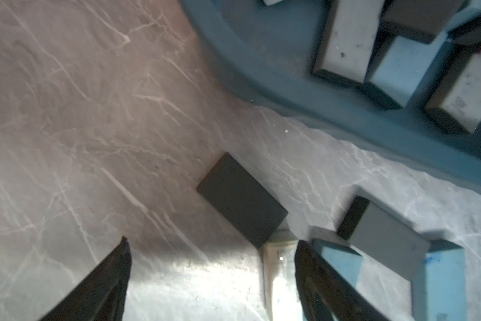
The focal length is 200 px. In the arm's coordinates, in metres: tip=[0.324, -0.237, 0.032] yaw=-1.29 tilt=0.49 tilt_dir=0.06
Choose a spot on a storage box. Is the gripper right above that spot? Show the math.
Storage box: at (245, 66)
Where the gripper would land: (211, 235)
Gap right in the image ≈ 0.001 m
Gap up in the image ≈ 0.065 m
Image right, in the arm's axes = (cos(yaw), sin(yaw)) = (cos(-1.29), sin(-1.29)) = (0.277, -0.961)
Image up, in the arm's axes = (-sin(yaw), cos(yaw)) = (0.961, 0.277)
Move = gap right × image right + gap up × image up = 0.001 × (0.277, -0.961) + 0.065 × (0.961, 0.277) = (0.063, 0.017) m
Goal = tip + move = (0.324, -0.237) + (0.063, 0.017) = (0.387, -0.220) m
Length of the move = √(0.063² + 0.017²) = 0.065 m
Lined up (within 0.02 m)? 0.065 ≥ 0.02, so no
